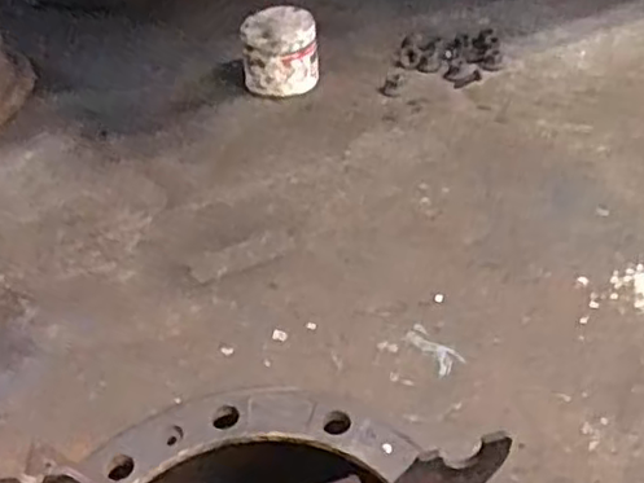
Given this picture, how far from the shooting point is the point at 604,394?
1.07 meters

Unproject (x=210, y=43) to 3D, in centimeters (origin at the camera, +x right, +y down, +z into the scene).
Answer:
(-29.6, -52.6, 212.1)

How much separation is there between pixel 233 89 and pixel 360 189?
50.3 centimetres

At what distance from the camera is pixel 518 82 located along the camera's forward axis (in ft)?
5.75

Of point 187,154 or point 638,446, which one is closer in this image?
point 638,446

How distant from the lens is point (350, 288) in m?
1.26

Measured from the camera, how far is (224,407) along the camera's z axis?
74.5 cm

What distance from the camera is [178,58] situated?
2.00 metres

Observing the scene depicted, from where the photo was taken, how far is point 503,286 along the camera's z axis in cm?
124.3

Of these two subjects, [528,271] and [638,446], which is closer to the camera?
[638,446]

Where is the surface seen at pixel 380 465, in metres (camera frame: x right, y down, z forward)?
(0.050, 0.192, 0.683)

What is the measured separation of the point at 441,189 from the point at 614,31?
778 millimetres

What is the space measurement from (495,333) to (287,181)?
53.2 cm

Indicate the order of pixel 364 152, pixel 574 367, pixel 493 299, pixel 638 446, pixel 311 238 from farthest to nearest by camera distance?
pixel 364 152, pixel 311 238, pixel 493 299, pixel 574 367, pixel 638 446

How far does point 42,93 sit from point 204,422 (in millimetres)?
1378

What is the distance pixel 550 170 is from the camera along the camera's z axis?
1.47 meters

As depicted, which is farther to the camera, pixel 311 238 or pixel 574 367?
pixel 311 238

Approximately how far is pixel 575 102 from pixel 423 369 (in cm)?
82.5

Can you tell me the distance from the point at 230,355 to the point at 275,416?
0.42m

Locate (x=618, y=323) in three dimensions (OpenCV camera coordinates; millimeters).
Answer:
(427, 118, 1165)

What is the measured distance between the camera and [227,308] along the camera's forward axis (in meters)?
1.23

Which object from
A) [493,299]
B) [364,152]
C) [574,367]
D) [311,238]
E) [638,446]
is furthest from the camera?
[364,152]

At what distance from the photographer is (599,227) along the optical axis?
134.5 cm
